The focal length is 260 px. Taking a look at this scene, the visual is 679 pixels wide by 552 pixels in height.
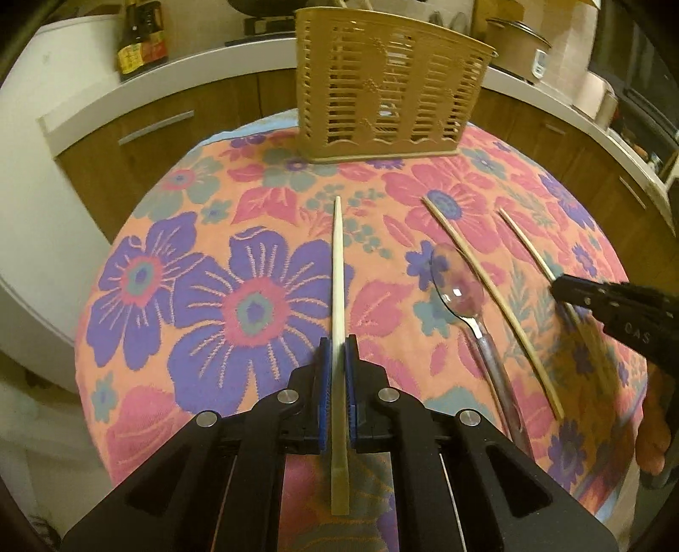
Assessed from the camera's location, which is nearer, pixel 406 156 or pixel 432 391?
pixel 432 391

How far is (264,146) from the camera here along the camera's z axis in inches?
9.33

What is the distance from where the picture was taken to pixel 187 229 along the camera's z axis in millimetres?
169

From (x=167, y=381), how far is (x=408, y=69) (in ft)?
0.918

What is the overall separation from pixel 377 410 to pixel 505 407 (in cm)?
9.7

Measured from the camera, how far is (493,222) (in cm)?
19.7

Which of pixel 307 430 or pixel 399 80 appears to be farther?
pixel 399 80

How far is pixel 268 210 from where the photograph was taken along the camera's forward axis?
184 millimetres

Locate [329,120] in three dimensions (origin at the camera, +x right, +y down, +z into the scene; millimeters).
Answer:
(-8, -136, 192)

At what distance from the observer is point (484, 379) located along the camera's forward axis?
0.125m

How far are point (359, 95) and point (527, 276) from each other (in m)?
0.199

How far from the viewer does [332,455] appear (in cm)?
10.0

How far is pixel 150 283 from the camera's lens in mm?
143

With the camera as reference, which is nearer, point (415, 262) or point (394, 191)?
point (415, 262)

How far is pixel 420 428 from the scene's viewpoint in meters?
0.062

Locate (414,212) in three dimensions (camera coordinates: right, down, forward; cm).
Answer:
(5.9, -5.4, 19.3)

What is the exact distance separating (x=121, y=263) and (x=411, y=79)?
11.02 inches

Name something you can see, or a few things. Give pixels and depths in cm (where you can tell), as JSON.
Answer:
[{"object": "pale wooden chopstick", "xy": [338, 271], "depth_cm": 15.5}, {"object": "rice cooker", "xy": [520, 46]}, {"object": "sauce bottle", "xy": [137, 38]}, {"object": "white counter", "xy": [127, 85]}, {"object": "tan slotted utensil basket", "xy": [382, 80], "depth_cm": 16.5}, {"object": "floral tablecloth", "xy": [211, 297], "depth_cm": 14.2}]
